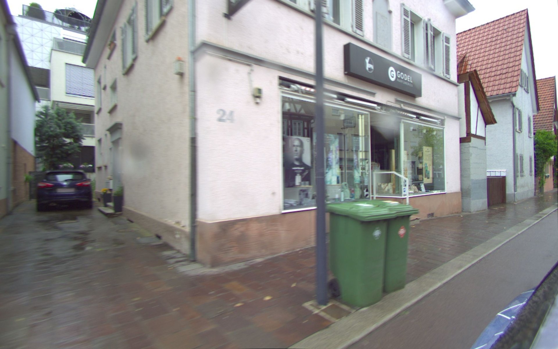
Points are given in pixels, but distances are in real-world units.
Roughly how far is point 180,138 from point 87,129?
21125mm

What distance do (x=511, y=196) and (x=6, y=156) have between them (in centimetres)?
2255

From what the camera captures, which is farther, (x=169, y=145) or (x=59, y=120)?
(x=59, y=120)

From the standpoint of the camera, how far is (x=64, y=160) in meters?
19.8

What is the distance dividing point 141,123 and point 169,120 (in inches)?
90.0

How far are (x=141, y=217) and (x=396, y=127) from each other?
837cm

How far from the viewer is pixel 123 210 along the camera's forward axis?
9414mm

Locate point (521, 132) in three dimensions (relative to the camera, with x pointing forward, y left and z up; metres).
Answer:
(16.39, -13.96, 2.12)

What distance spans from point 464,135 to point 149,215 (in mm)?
11397

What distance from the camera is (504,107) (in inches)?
620

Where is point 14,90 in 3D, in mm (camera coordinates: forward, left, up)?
(11328, 10216, 3054)

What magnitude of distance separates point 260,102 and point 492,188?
13.4 metres

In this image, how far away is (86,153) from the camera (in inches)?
885

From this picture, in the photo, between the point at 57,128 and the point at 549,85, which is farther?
the point at 549,85

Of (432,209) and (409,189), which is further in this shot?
(432,209)

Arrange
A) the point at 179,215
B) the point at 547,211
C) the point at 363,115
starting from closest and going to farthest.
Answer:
1. the point at 179,215
2. the point at 363,115
3. the point at 547,211

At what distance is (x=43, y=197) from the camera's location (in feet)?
33.9

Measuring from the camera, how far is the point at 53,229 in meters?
7.36

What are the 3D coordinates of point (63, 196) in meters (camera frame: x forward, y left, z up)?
(10.61, 7.78, -0.88)

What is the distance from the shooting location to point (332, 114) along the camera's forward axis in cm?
751

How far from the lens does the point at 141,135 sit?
7.79m

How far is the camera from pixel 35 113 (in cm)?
1950

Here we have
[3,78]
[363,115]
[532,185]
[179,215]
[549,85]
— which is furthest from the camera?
[549,85]
